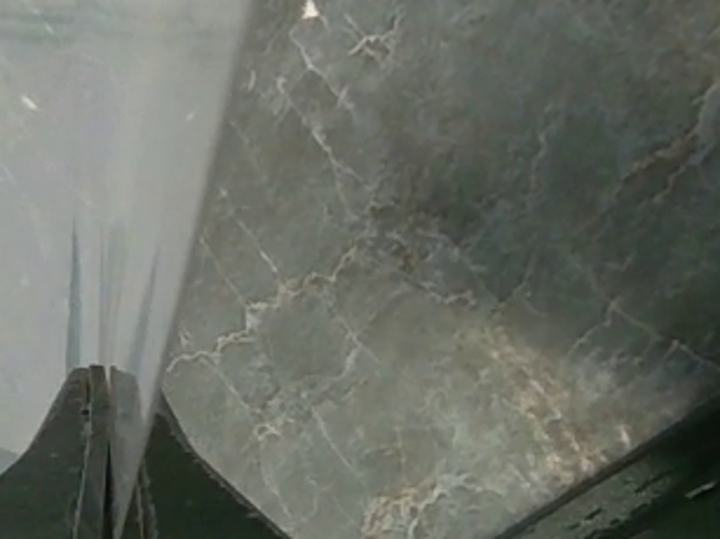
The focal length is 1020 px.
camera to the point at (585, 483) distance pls 144 mm
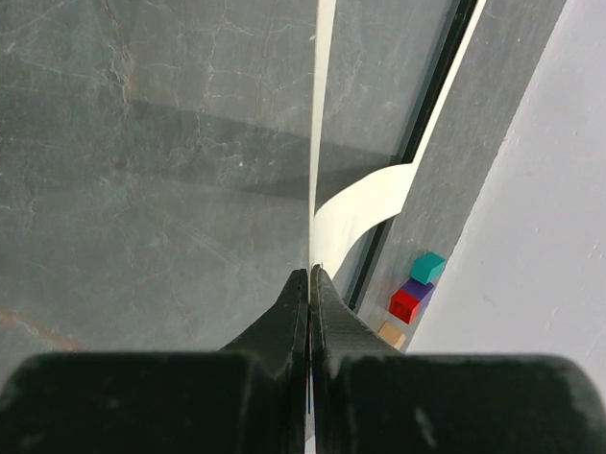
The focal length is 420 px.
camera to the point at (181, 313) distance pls 249 mm
